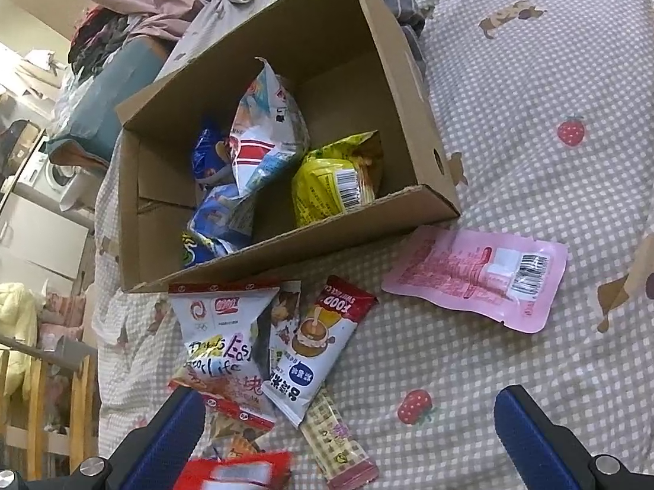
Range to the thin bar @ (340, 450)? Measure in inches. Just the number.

8.6

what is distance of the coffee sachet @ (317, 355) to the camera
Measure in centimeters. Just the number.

23.2

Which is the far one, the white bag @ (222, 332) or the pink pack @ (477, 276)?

white bag

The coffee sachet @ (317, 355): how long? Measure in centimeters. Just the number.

9.9

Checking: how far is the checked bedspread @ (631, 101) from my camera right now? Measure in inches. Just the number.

6.9

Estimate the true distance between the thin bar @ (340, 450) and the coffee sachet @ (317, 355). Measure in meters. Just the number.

0.064

